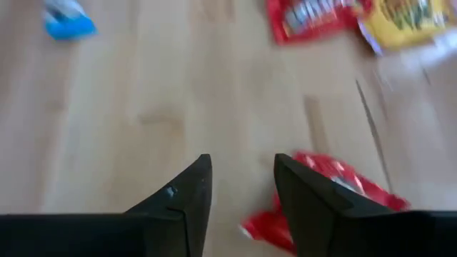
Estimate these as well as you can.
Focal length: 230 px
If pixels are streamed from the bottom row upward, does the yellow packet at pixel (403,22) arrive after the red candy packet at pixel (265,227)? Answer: Yes.
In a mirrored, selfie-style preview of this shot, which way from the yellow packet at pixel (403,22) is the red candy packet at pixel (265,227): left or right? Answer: Right.
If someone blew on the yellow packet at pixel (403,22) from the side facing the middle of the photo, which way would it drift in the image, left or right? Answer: Right.
